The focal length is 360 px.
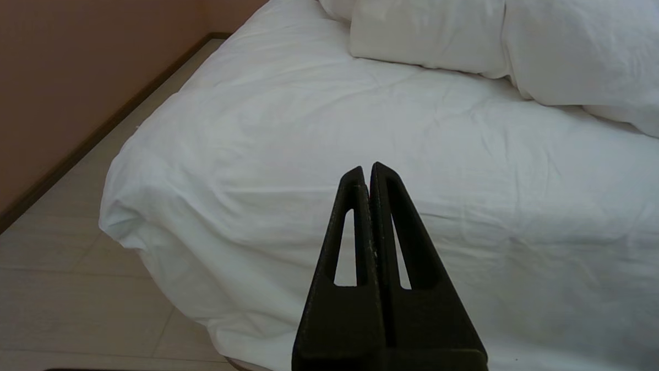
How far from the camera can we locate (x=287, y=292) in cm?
39.6

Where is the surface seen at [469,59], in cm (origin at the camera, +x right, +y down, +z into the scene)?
(17.9, -16.2, 46.3)

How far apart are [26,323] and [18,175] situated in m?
0.482

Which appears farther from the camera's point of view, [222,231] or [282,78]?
[282,78]

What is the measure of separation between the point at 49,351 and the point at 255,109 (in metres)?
0.753

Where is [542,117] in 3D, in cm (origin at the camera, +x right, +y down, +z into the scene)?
(24.0, -7.7, 40.4)

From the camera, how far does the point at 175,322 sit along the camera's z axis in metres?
0.810

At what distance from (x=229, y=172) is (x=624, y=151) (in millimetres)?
397

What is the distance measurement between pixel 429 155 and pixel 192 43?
7.138 feet

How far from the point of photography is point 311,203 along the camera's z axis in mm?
345

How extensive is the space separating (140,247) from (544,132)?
46.2cm

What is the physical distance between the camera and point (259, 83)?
0.450m

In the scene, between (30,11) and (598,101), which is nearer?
(598,101)

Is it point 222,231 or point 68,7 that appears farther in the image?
point 68,7

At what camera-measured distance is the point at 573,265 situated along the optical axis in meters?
0.346

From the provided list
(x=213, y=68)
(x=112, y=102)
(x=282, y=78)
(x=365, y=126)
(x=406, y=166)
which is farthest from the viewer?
(x=112, y=102)

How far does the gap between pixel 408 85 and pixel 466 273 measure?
0.246 metres

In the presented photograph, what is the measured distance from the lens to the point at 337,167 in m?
0.351

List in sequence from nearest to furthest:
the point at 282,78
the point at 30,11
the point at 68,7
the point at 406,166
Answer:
the point at 406,166 < the point at 282,78 < the point at 30,11 < the point at 68,7

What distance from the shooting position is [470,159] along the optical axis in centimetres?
35.4

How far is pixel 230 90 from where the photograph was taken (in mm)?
438

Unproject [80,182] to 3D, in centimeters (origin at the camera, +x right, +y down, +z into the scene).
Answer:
(-80.8, -1.0, 117.6)

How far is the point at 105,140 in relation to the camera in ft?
4.480
